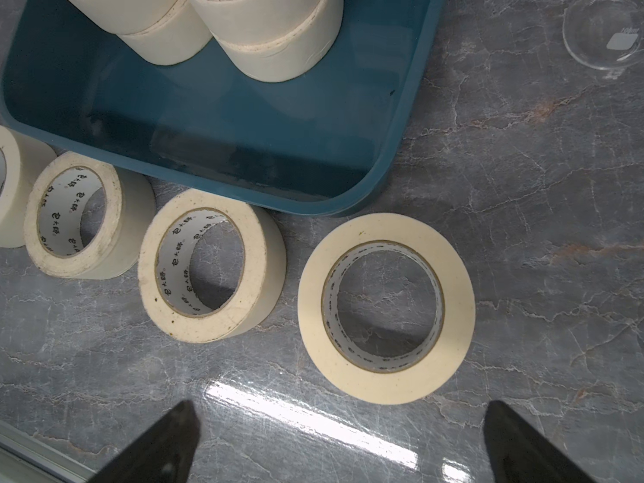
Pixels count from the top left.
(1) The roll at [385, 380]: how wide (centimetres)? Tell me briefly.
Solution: The span of the roll at [385, 380] from edge to edge is 11.4cm.
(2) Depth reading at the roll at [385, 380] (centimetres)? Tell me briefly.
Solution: From where the picture was taken, the roll at [385, 380] is about 18.4cm away.
